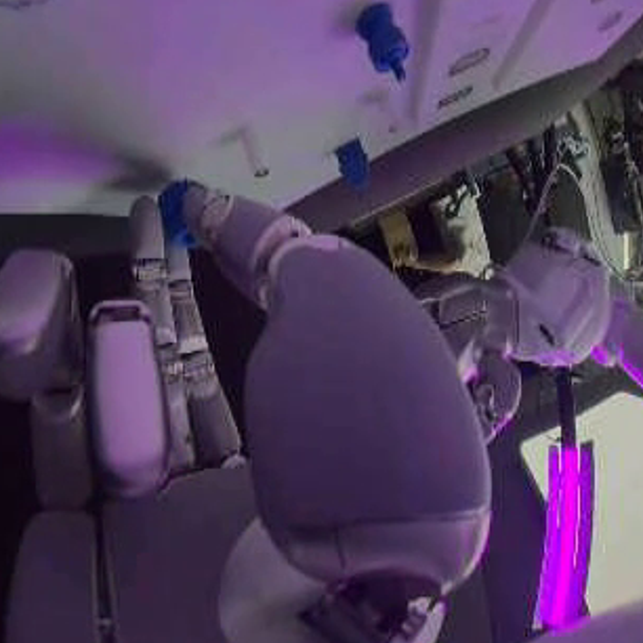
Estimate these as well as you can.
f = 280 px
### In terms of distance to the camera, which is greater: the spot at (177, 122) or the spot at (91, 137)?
the spot at (177, 122)

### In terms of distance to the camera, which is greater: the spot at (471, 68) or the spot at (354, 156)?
the spot at (354, 156)

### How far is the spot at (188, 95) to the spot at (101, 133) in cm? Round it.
3 cm

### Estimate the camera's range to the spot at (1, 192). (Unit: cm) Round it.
5 cm

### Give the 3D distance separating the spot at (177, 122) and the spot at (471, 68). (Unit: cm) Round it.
16 cm

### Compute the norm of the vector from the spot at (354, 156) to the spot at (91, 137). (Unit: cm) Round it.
16 cm

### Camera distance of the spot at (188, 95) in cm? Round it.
8 cm

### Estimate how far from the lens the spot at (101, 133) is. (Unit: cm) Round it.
7 cm

